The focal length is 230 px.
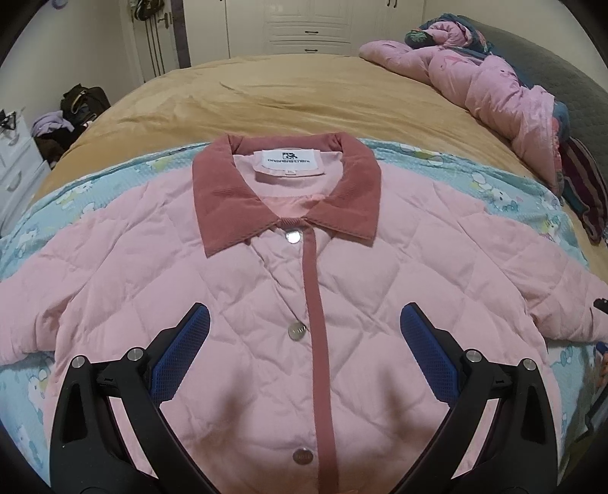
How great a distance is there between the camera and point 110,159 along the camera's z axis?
14.11 inches

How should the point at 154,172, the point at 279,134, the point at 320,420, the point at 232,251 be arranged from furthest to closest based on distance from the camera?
the point at 279,134 > the point at 154,172 > the point at 232,251 > the point at 320,420

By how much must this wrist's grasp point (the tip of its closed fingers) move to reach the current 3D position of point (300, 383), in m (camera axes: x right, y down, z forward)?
(-0.003, 0.066, 0.015)

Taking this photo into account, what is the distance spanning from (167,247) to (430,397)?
10.66 inches

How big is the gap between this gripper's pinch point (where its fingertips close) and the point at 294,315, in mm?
53

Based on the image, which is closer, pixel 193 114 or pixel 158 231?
pixel 158 231

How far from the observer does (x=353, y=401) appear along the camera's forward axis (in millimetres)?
136

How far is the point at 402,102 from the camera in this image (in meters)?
0.56

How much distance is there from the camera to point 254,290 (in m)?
0.19

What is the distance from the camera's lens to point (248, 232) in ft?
0.71

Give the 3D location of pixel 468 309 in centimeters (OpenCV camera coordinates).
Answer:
(15.1, 6.2, 17.0)

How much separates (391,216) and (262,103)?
42.7cm

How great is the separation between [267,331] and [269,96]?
56.1 centimetres

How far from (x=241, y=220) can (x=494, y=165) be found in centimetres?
55.1

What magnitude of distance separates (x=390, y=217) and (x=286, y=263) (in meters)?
0.12

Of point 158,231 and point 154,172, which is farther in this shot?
point 154,172

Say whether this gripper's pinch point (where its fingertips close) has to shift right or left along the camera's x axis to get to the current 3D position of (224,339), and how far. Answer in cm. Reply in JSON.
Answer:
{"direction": "left", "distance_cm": 6.2}

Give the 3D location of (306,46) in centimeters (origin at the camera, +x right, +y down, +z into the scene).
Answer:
(2.9, -189.1, 166.9)

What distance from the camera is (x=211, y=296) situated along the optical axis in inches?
7.24

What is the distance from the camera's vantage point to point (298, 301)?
18.5 cm

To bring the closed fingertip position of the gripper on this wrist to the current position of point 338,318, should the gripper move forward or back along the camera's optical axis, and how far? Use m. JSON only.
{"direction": "forward", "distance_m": 0.047}

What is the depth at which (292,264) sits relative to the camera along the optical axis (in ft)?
0.67

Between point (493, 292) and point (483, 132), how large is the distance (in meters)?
0.66

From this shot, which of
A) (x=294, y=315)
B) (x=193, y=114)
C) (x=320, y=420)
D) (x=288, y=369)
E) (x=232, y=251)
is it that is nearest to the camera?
(x=320, y=420)

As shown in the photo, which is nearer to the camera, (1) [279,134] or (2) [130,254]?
(2) [130,254]

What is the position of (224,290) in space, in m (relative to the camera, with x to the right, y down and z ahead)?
(-0.067, 0.041, 0.188)

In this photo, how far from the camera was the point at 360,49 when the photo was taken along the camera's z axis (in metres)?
1.07
